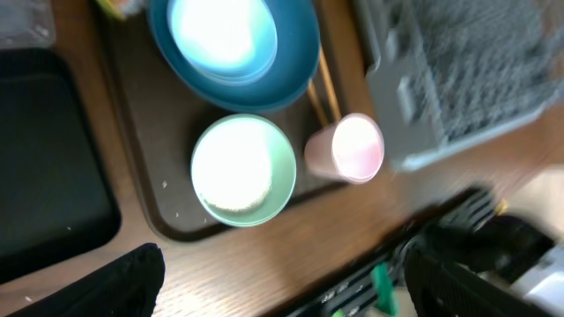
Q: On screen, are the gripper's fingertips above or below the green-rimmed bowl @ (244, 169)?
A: Below.
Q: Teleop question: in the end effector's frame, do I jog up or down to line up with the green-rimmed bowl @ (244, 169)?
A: Down.
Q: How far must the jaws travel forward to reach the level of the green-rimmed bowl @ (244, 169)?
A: ~236 millimeters.
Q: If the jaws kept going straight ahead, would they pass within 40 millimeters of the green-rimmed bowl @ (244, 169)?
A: No.
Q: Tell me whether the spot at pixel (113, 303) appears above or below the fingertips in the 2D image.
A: Below.
